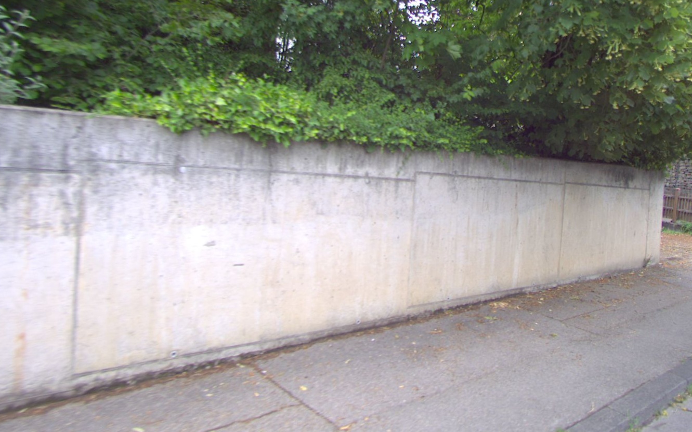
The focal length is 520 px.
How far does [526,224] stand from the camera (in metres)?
5.82

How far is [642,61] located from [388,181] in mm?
2134

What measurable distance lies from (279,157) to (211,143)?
522 mm

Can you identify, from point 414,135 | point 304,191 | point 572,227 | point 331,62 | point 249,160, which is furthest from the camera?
point 572,227

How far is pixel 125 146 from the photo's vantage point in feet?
10.3

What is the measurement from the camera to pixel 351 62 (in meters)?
5.12

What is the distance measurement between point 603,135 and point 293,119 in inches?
121

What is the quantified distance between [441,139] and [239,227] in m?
2.08

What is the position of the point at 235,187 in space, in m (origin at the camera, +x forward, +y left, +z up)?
(3.58, 0.75, 0.19)

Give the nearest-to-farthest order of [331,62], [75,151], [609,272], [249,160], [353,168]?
[75,151] < [249,160] < [353,168] < [331,62] < [609,272]

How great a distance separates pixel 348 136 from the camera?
4138 mm

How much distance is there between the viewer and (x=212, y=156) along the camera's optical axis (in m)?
3.45

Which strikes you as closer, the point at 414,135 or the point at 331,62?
the point at 414,135

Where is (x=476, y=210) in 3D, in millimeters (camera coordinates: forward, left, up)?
(5259, -1350, 56)

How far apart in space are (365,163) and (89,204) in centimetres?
207

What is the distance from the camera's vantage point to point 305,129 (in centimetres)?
381

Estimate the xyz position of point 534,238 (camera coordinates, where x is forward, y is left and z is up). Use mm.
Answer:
(5961, -2210, -247)

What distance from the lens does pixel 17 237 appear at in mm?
2846

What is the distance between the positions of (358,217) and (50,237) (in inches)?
86.7

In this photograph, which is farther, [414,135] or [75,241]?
[414,135]

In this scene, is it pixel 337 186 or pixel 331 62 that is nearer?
pixel 337 186

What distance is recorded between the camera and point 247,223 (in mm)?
3677

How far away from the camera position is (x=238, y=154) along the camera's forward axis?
358cm
